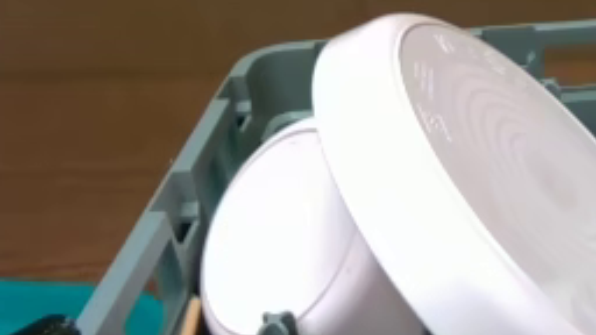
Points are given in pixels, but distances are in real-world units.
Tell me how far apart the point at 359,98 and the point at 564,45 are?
0.23m

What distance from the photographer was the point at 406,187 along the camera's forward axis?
0.20m

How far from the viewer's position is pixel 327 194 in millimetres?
280

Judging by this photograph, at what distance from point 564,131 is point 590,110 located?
12.7cm

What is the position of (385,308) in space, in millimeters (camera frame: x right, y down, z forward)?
(30, 47, 258)

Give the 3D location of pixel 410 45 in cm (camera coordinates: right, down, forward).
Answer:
(3.7, -4.0, 24.5)

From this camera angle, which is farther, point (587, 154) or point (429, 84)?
point (587, 154)

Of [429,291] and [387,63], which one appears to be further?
[387,63]

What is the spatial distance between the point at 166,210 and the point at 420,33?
129 mm

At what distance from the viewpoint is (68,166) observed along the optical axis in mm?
582

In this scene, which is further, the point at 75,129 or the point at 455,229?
the point at 75,129

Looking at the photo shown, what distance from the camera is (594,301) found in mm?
209

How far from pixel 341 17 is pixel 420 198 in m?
0.45

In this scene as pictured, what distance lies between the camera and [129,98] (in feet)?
2.22

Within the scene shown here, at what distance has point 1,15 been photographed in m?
0.72

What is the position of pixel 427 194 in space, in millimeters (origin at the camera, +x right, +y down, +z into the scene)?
(34, 7, 196)

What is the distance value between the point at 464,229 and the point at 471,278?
0.01 meters

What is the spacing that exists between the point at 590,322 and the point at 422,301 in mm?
48

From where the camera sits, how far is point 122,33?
0.70m

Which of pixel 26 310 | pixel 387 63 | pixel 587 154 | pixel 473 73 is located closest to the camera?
pixel 387 63

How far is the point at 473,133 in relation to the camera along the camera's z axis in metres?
0.23

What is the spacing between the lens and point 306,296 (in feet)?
0.87

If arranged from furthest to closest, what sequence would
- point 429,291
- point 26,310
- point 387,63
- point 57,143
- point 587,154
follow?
point 57,143 → point 26,310 → point 587,154 → point 387,63 → point 429,291
